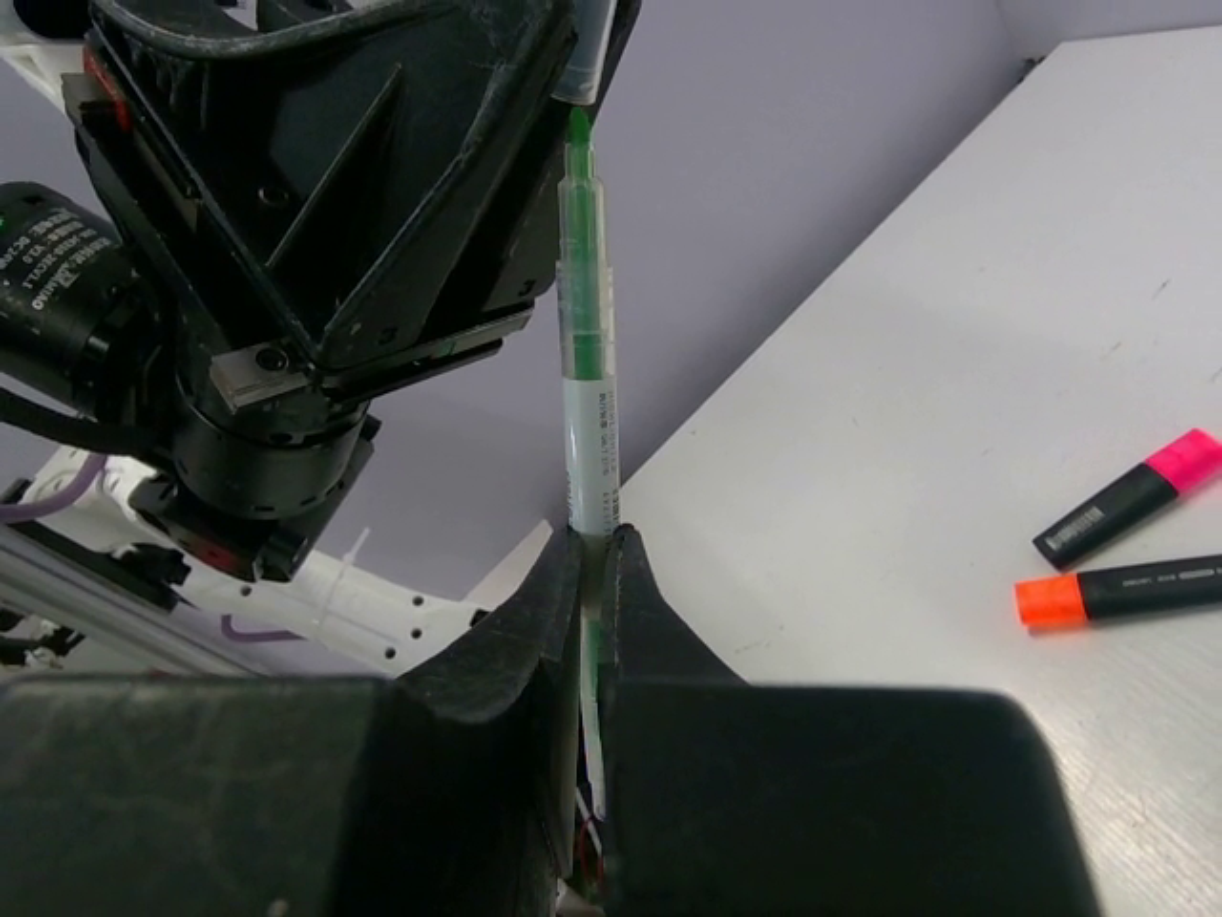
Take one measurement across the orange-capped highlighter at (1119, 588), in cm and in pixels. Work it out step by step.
True span ≈ 2.6 cm
Edge pixels: (1117, 567), (1124, 618)
Apparent span = √((1124 − 1117)² + (618 − 567)²) = 51 px
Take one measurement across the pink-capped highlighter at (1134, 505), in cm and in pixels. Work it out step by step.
True span ≈ 2.5 cm
Edge pixels: (1118, 480), (1144, 520)
Apparent span = √((1144 − 1118)² + (520 − 480)²) = 48 px
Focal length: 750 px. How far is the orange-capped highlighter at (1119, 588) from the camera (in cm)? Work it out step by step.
Distance = focal length × true span ÷ apparent span = 750 × 2.6 ÷ 51 = 38.2 cm
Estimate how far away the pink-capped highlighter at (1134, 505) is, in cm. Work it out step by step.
Distance = focal length × true span ÷ apparent span = 750 × 2.5 ÷ 48 = 39.1 cm
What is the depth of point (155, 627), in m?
0.638
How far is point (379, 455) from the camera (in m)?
0.696
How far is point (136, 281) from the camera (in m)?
0.215
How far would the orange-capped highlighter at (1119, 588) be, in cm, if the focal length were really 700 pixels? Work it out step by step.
Distance = focal length × true span ÷ apparent span = 700 × 2.6 ÷ 51 = 35.7 cm
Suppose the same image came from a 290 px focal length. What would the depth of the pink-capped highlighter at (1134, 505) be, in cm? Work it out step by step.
Distance = focal length × true span ÷ apparent span = 290 × 2.5 ÷ 48 = 15.1 cm
